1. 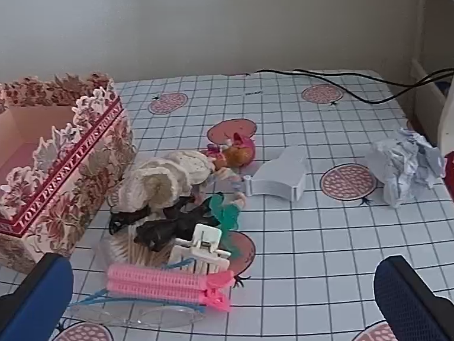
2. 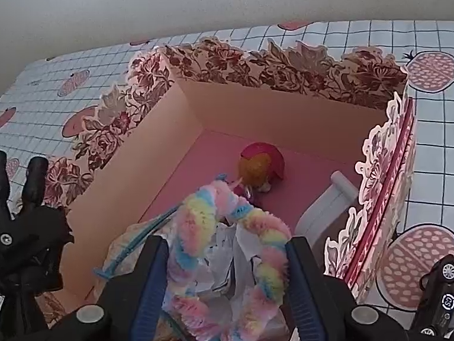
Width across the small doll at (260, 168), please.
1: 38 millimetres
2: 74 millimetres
1
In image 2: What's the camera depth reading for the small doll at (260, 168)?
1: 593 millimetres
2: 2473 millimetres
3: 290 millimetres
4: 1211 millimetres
3
